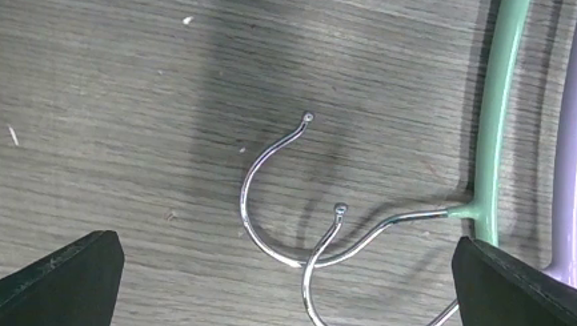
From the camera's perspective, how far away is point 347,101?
19.3cm

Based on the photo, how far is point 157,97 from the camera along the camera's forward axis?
19.0cm

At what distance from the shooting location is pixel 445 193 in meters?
0.203

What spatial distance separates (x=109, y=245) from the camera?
146 mm

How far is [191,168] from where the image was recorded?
0.645 feet

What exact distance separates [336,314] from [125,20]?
0.127m

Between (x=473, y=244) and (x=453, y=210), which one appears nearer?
(x=473, y=244)

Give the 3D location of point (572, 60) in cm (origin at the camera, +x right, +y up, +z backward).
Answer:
(9.5, 3.4, -19.1)

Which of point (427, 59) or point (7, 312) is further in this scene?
point (427, 59)

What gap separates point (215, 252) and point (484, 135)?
10.2 cm

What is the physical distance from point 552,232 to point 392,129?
0.238ft

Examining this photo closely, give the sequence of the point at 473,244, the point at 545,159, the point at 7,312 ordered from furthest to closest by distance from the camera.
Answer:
1. the point at 545,159
2. the point at 473,244
3. the point at 7,312

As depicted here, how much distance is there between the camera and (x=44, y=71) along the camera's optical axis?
0.186 m

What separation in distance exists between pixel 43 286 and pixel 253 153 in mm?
99

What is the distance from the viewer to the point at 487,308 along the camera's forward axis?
0.398 feet

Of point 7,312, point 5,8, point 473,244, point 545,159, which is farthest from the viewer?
point 545,159

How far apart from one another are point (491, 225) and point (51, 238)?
154 millimetres

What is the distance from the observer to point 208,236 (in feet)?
0.668

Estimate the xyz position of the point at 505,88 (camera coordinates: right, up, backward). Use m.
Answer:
(0.071, 0.024, -0.187)

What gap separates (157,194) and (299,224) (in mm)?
50

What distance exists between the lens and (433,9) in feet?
0.609

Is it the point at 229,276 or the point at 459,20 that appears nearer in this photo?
the point at 459,20

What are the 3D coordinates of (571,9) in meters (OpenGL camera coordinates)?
(0.092, 0.050, -0.188)
